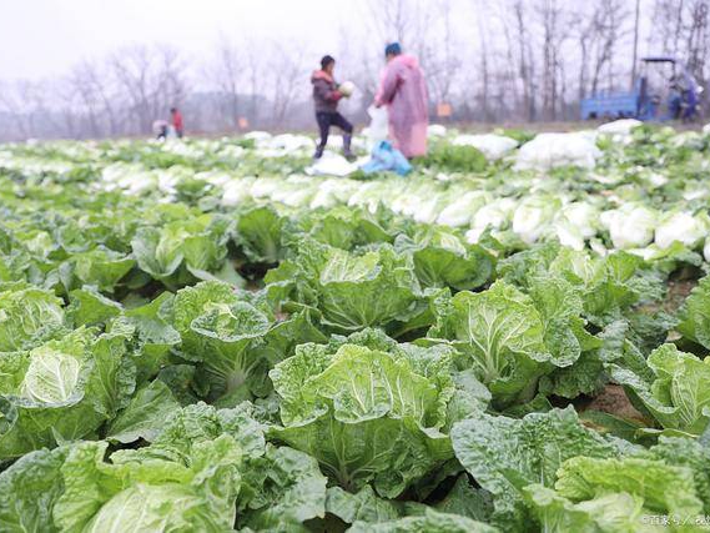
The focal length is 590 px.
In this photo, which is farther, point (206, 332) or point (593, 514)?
point (206, 332)

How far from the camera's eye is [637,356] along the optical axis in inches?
99.4

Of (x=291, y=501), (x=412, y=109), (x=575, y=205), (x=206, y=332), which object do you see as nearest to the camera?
(x=291, y=501)

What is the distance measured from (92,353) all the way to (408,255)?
177 cm

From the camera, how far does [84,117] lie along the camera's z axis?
50.8 metres

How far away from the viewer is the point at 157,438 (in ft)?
6.16

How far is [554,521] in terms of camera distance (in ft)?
4.98

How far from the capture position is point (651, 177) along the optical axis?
7.87m

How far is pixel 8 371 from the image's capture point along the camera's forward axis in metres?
2.25

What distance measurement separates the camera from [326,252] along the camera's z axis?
134 inches

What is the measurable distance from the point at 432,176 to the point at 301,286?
21.9 feet

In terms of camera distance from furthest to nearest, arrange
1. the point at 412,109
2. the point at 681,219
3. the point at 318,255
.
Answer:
1. the point at 412,109
2. the point at 681,219
3. the point at 318,255

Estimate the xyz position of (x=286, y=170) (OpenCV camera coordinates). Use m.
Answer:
(-1.25, -1.75, 10.73)

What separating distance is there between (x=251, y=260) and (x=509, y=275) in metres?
2.20

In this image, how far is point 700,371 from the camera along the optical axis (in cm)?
208

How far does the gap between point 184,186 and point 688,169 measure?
7.36 metres

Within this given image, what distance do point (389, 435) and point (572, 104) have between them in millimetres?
35567

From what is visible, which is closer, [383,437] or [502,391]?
[383,437]

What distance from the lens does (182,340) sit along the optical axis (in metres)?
2.73

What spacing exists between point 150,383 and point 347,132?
35.6ft

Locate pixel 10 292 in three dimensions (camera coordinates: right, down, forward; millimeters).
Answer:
(-1723, 131, 2922)

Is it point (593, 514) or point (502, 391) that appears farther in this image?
point (502, 391)

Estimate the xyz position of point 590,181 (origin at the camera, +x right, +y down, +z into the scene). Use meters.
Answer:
(3.25, -1.17, 8.20)
